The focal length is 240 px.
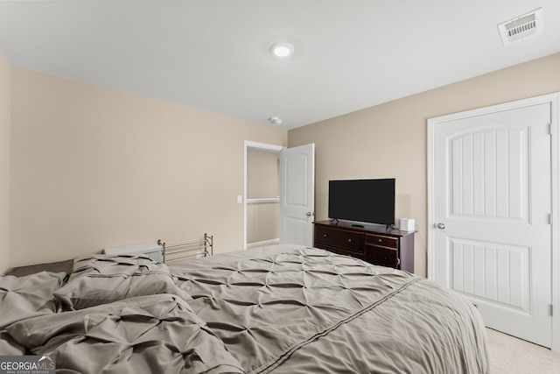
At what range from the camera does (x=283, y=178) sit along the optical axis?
4.54 metres

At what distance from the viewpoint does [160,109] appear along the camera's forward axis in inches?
127

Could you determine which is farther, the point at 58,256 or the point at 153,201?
the point at 153,201

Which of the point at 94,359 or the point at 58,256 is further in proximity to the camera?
the point at 58,256

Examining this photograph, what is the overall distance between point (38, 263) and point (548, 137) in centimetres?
493

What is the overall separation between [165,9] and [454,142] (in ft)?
9.70

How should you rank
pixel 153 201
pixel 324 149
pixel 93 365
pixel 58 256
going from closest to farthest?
1. pixel 93 365
2. pixel 58 256
3. pixel 153 201
4. pixel 324 149

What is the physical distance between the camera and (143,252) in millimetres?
2771

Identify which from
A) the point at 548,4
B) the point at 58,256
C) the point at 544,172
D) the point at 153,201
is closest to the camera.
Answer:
the point at 548,4

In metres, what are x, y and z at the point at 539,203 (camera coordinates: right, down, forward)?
(2.32, 0.15, 2.18)

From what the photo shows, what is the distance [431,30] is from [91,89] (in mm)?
3366

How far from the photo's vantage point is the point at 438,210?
2797 mm

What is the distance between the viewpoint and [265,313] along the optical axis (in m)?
1.07

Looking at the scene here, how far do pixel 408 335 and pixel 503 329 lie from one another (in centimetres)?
231

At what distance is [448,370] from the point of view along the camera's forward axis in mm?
931

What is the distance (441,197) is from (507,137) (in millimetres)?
809

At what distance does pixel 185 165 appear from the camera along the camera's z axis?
347 cm

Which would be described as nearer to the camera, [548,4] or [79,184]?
[548,4]

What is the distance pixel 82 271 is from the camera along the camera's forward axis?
120 centimetres

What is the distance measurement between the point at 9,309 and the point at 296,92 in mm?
2858

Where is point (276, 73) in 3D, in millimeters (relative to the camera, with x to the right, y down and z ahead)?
(-40, -1147, 2453)

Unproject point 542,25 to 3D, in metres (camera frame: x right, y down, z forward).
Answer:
(1.88, -1.16, 1.75)

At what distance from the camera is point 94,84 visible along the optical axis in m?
2.73
